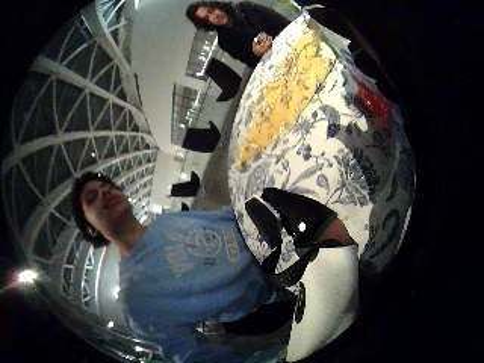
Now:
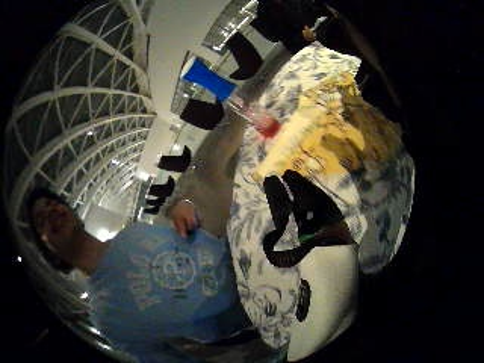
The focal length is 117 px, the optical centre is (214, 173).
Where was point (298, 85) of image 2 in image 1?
[252, 104]
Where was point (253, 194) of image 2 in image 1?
[237, 178]
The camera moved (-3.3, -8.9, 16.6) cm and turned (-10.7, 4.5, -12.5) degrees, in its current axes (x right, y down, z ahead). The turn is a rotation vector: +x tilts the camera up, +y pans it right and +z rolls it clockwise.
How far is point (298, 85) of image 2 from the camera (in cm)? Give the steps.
In image 1: (252, 104)
Lens distortion: too large to triangulate
Estimated depth ≈ 21.7 cm
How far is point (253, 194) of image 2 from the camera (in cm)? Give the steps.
In image 1: (237, 178)
Lens distortion: small
Corrected for the turn = (237, 178) rotated by (10.7, -4.5, 12.5) degrees = (228, 160)
Shift in y = 160 - 194 = -34 px
Pixels from centre = 160 - 173 = -13 px
Depth = (focal length * move down - pixels from centre * move ahead) / shift = (117 * (-8.9) - (-13) * 16.6) / (-34) = (-1041.3 - (-215.8)) / (-34) = -825.5 / (-34) = 24.3 cm
